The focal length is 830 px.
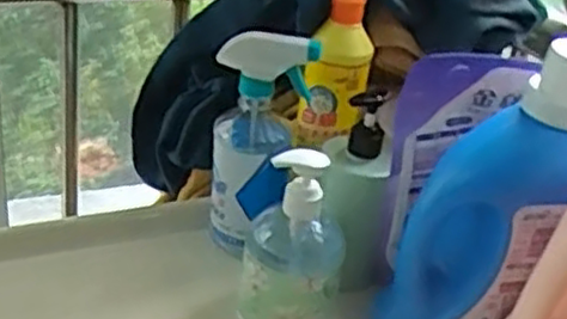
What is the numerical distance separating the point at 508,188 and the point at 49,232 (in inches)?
17.34

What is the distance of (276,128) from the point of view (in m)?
0.80

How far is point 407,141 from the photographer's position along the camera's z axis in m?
0.73

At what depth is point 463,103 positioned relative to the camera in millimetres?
732

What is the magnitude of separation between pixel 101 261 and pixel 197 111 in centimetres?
19.8

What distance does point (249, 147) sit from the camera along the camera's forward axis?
78.8cm

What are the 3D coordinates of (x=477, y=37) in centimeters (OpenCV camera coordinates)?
(17.4, -10.9, 76.3)

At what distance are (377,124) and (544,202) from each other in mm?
166

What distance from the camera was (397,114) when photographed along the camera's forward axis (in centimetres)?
72.0

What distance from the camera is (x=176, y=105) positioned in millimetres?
931

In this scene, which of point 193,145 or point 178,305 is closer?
point 178,305

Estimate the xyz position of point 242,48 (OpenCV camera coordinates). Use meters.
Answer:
(-0.036, -0.096, 0.733)

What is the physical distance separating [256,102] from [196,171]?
0.20m

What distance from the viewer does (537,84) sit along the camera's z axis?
65.8 cm

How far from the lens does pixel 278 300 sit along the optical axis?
2.316 feet

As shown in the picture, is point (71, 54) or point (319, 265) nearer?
point (319, 265)

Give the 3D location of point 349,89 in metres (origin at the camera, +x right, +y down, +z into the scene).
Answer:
(0.061, -0.064, 0.774)

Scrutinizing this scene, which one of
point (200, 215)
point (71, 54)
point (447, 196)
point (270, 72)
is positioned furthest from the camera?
point (71, 54)

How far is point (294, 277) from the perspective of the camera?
0.69 m

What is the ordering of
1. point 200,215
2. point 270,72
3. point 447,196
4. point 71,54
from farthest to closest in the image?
point 71,54
point 200,215
point 270,72
point 447,196

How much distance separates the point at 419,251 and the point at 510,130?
0.394 ft

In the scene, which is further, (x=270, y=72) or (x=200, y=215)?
(x=200, y=215)

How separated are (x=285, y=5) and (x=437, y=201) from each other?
0.931 ft
